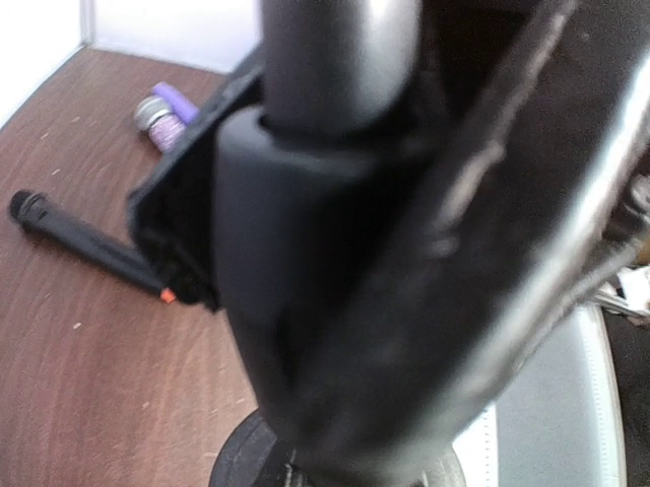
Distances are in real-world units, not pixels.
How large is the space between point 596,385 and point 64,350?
89.4 cm

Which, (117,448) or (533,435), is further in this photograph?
(533,435)

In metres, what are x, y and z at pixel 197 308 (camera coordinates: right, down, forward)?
(-0.150, 0.061, 0.353)

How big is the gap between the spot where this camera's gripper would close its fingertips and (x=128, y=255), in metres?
0.321

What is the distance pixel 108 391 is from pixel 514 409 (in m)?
0.536

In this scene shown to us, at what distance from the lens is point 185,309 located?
347 millimetres

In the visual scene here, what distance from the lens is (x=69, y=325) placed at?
11.17 inches

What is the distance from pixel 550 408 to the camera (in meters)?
0.462

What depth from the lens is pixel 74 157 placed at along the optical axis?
1.227ft

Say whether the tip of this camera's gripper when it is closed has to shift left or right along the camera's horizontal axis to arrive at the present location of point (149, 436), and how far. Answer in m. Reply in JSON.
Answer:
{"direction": "left", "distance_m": 0.180}

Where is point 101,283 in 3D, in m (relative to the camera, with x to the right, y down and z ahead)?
(-0.259, 0.033, 0.319)

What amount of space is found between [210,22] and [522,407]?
0.885 m

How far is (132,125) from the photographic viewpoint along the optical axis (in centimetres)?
43.7

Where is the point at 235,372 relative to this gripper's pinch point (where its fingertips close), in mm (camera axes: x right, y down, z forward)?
(-105, 72, 242)

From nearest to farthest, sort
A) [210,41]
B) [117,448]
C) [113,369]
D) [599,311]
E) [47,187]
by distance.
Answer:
[117,448]
[113,369]
[47,187]
[210,41]
[599,311]

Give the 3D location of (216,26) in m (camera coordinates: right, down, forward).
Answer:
(-0.232, -0.449, 0.548)

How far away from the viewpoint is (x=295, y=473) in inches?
2.50

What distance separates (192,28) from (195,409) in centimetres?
67.3

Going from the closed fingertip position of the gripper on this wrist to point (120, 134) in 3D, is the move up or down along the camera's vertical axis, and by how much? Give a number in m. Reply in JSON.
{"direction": "up", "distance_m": 0.231}

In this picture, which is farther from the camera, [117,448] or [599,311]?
[599,311]

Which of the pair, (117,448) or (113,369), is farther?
(113,369)

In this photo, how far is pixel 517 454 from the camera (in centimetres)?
39.8

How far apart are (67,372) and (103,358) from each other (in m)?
0.044

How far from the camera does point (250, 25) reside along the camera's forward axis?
0.551m

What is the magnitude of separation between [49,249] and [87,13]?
54.2 centimetres

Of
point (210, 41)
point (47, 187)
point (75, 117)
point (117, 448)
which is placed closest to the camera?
point (117, 448)

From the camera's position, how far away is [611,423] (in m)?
0.503
